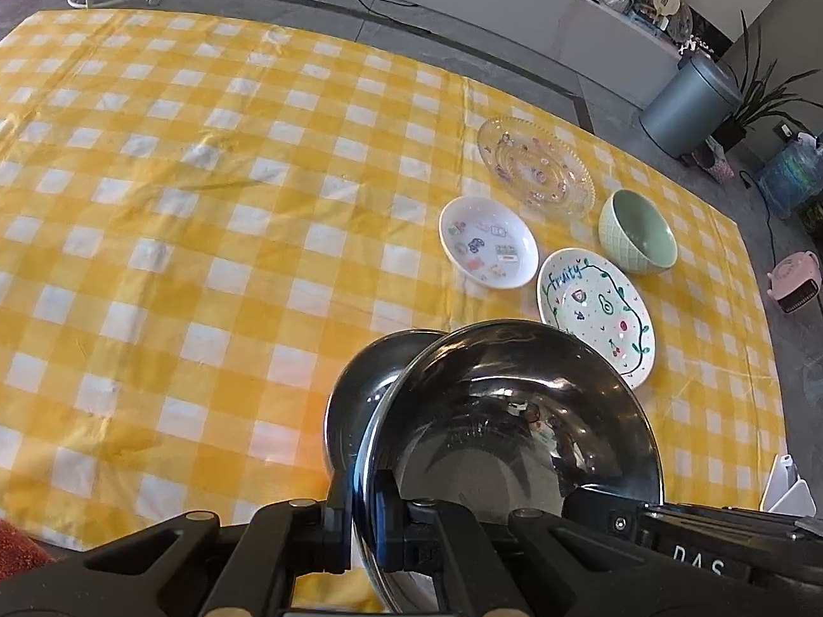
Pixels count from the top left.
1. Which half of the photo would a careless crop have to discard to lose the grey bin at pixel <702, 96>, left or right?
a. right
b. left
a.
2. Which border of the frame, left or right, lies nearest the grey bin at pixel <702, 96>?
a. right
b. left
a.
